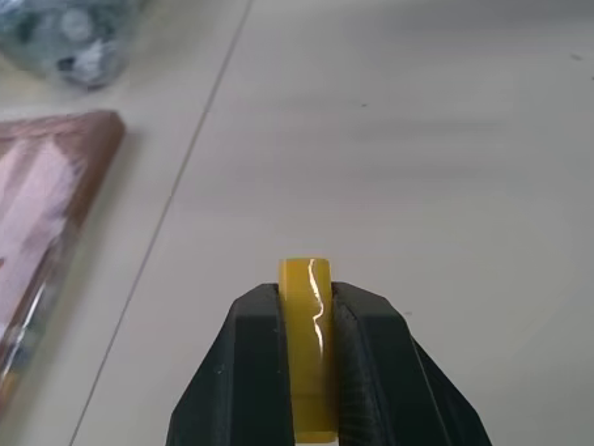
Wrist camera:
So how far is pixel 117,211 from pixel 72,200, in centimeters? I get 2.5 cm.
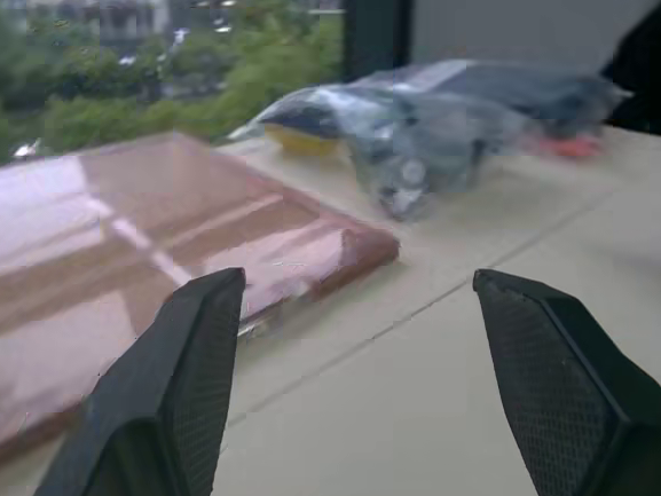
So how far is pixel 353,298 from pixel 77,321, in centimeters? I get 17.0 cm.
